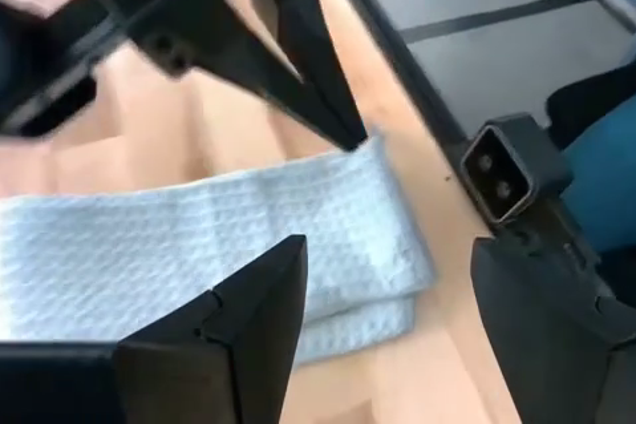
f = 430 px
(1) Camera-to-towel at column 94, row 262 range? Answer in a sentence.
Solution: The z-distance from the camera to the towel at column 94, row 262 is 20.7 cm.
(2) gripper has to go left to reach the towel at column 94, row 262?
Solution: Yes.
